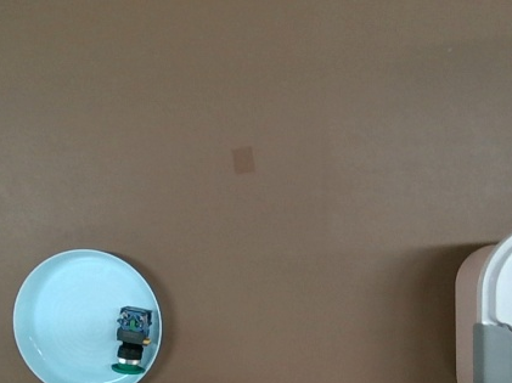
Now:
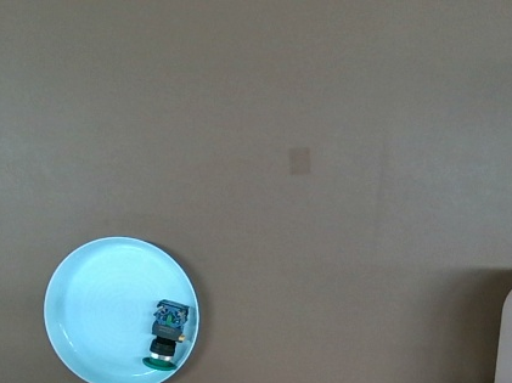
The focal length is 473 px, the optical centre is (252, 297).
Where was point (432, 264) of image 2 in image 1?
[383, 247]
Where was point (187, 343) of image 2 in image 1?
[153, 346]
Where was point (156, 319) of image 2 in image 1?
[120, 325]
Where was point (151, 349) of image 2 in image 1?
[118, 355]
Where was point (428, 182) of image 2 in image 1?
[370, 168]
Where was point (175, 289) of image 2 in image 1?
[137, 295]
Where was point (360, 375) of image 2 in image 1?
[325, 362]
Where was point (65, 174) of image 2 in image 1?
[22, 195]
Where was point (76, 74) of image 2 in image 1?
[24, 99]
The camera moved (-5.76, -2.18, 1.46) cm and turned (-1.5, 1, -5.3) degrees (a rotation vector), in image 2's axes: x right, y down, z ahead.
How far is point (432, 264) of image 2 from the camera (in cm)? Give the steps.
Same point in image 1: (383, 247)
Lens distortion: small
Corrected for the turn = (383, 247) rotated by (1.5, -1, 5.3) degrees = (379, 247)
Disparity in x = 379 - 432 = -53 px
Pixels from centre = 379 - 252 = 127 px
Depth = (focal length · move right - pixels from centre · move ahead) / disparity = (473 · (-5.76) - 127 · 1.46) / (-53) = (-2724.48 - 185.42) / (-53) = -2909.9 / (-53) = 54.9 cm
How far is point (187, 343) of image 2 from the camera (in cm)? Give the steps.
Same point in image 1: (153, 346)
Lens distortion: small
Corrected for the turn = (153, 346) rotated by (1.5, -1, 5.3) degrees = (141, 324)
Disparity in x = 141 - 187 = -46 px
Pixels from centre = 141 - 252 = -111 px
Depth = (focal length · move right - pixels from centre · move ahead) / disparity = (473 · (-5.76) - (-111) · 1.46) / (-46) = (-2724.48 - (-162.06)) / (-46) = -2562.42 / (-46) = 55.7 cm
